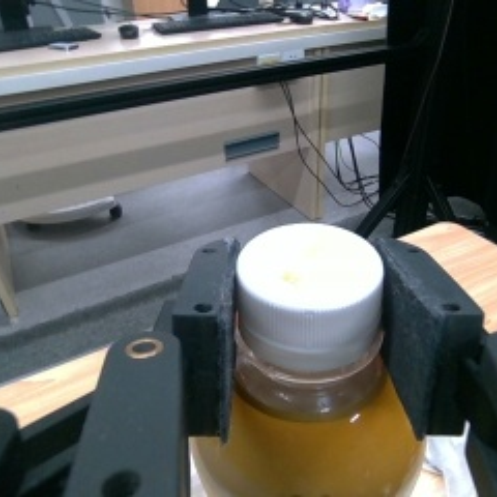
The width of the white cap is 2.8 centimetres.
